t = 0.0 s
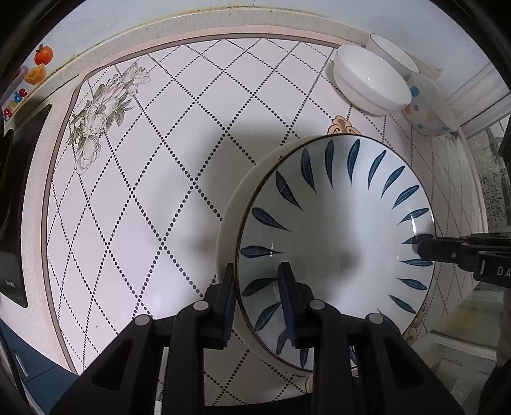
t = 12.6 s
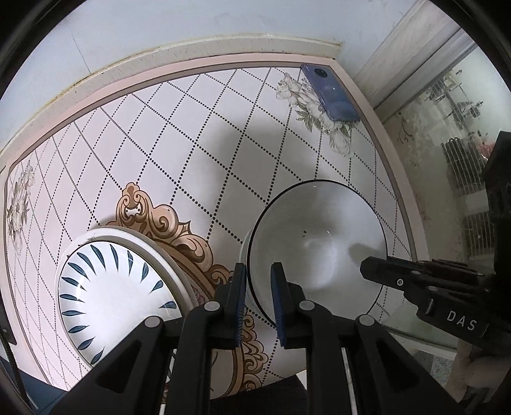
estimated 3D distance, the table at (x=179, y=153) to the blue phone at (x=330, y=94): 29 centimetres.
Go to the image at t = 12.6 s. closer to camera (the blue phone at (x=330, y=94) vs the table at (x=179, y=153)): The table.
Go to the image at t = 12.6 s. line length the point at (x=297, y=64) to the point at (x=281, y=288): 42 centimetres.
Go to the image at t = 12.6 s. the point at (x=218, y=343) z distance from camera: 6 centimetres.
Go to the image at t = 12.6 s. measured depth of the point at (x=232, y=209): 23 centimetres.
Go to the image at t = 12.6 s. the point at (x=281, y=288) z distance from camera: 9 centimetres.
